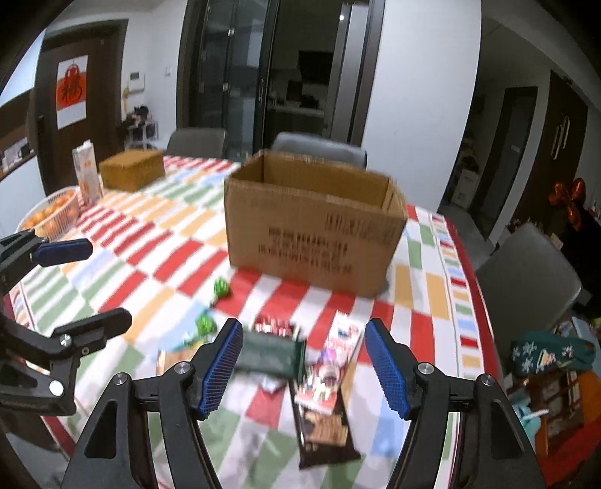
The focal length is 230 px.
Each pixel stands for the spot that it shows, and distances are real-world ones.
the spot at (458,211)–the spot at (386,160) distance ... 2.31 metres
further back: the spot at (458,211) or the spot at (440,153) ... the spot at (458,211)
the spot at (145,132)/the spot at (164,211) closer to camera ... the spot at (164,211)
